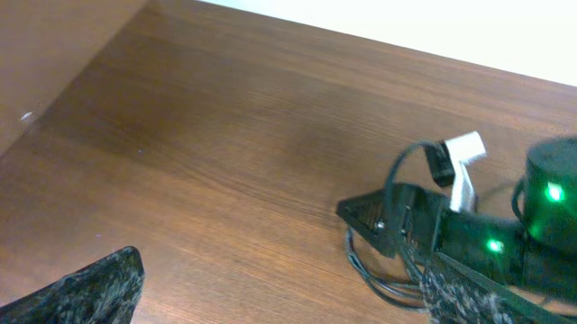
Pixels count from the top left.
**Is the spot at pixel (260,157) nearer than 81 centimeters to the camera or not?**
yep

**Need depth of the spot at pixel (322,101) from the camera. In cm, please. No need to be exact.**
Roughly 54 centimeters from the viewpoint.

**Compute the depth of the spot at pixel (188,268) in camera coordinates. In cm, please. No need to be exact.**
Somewhere near 40 centimeters.

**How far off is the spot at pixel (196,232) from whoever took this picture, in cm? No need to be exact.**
Approximately 42 centimeters.

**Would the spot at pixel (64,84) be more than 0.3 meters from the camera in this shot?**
yep

